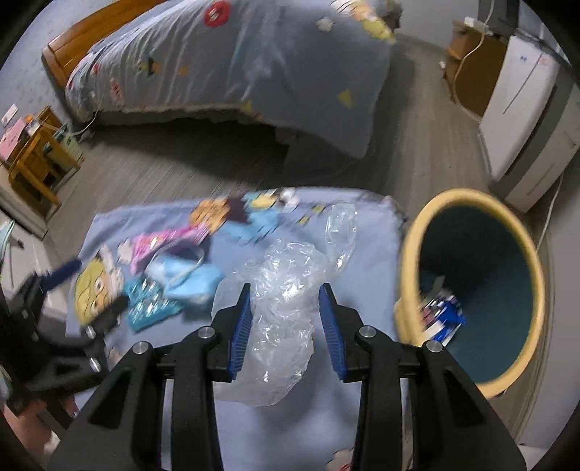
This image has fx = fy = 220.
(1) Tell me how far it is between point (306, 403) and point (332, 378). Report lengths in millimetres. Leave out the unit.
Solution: 36
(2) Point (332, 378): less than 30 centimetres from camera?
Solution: yep
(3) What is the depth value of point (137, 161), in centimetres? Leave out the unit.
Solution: 73.8
